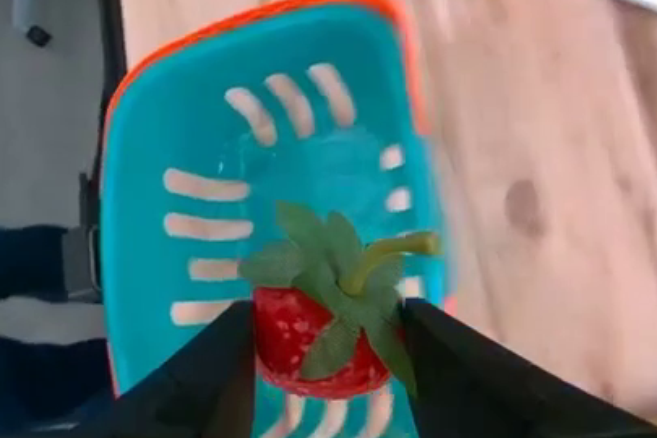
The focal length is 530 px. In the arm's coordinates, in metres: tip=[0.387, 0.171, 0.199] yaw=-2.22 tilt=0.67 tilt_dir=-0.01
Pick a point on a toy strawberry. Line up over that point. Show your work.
Toy strawberry: at (320, 328)
Spot straight below the gripper: (336, 322)
Gap right in the picture ≈ 0.001 m
Gap up in the picture ≈ -0.001 m
Picture right, in the arm's axes = (cos(yaw), sin(yaw)) = (cos(-2.22), sin(-2.22)) = (-0.605, -0.797)
Picture up, in the arm's axes = (-sin(yaw), cos(yaw)) = (0.797, -0.605)
Move = gap right × picture right + gap up × picture up = 0.001 × (-0.605, -0.797) + (-0.001) × (0.797, -0.605) = (-0.001, 0.000) m
Target = tip + move = (0.387, 0.171) + (-0.001, 0.000) = (0.386, 0.171) m
Distance to move = √((-0.001)² + 0.000²) = 0.001 m
Lined up before the move (within 0.02 m)? 0.001 < 0.02, so yes
